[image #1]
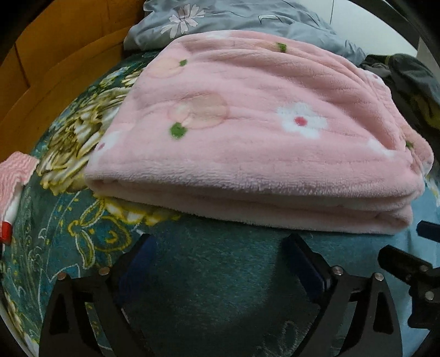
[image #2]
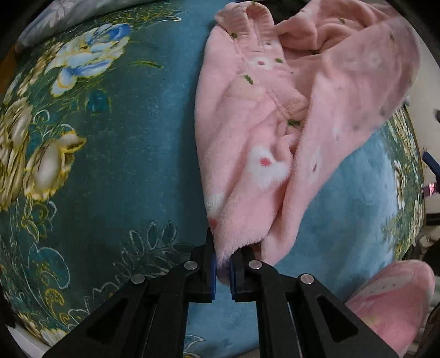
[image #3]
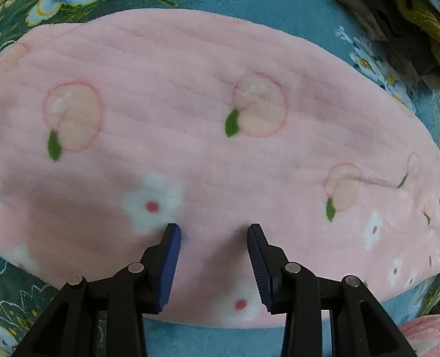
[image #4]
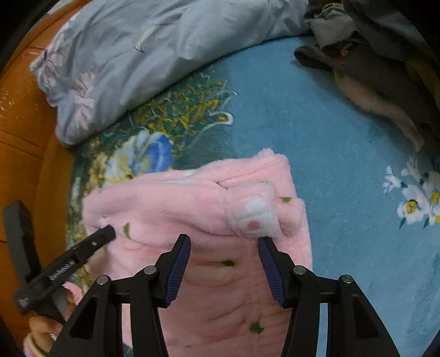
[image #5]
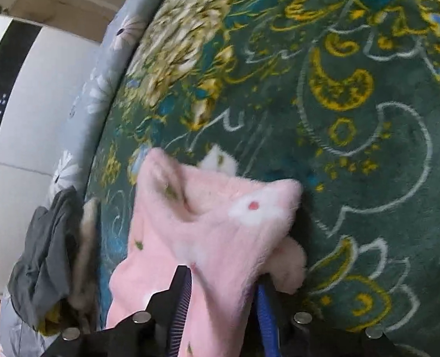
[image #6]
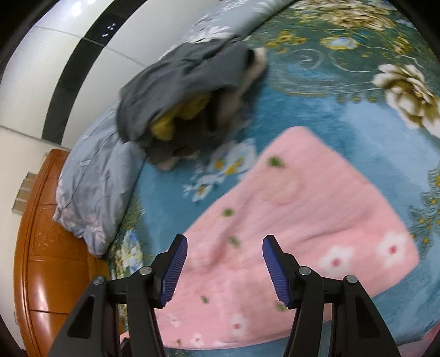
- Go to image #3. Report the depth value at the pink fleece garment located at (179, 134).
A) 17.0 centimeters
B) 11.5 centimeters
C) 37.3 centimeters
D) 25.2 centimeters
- B
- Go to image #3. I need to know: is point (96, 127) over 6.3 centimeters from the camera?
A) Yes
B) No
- A
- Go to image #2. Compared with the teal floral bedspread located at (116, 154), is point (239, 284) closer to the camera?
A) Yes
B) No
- A
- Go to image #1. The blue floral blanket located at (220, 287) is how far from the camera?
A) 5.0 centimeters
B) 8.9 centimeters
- B
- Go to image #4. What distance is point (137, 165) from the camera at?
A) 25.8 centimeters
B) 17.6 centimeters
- A
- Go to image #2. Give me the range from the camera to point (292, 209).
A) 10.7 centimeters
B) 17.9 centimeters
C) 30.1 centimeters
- A
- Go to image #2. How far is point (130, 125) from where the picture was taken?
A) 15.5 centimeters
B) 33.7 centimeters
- A
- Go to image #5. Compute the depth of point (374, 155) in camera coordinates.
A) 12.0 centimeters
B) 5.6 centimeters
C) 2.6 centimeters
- A
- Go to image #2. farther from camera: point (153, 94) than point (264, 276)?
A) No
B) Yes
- B
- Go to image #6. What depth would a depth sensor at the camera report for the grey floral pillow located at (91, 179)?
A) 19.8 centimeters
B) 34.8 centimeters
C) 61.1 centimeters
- C
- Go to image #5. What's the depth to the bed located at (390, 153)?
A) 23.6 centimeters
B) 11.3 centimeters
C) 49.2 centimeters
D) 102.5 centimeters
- B
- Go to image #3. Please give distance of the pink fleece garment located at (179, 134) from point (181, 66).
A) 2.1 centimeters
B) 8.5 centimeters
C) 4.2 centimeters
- C
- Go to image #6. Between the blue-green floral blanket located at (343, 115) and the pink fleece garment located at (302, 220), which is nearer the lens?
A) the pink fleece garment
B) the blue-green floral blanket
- A
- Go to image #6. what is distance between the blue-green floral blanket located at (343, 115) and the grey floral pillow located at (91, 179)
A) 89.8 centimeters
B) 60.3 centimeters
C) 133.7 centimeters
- A
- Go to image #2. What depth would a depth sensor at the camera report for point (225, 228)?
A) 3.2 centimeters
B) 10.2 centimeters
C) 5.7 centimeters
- B
